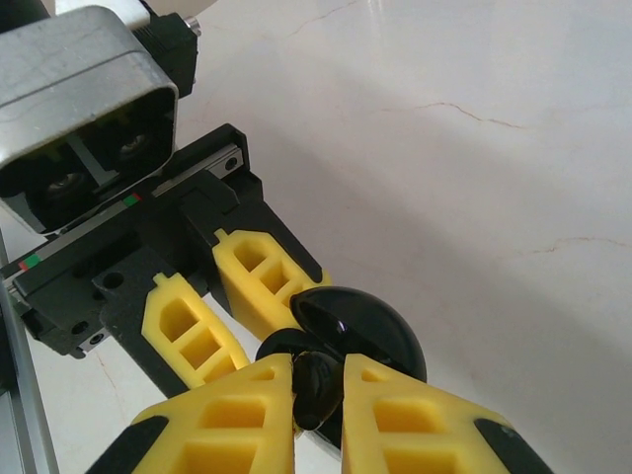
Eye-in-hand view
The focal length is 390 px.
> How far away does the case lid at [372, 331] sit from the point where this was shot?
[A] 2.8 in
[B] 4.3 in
B
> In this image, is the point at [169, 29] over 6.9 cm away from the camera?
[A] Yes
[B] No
A
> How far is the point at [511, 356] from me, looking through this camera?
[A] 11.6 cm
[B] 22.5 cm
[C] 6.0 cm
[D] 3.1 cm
B
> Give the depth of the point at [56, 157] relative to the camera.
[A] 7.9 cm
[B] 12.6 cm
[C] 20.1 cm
A
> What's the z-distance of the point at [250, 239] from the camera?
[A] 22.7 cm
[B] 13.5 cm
B
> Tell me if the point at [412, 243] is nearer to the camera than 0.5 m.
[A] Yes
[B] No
A
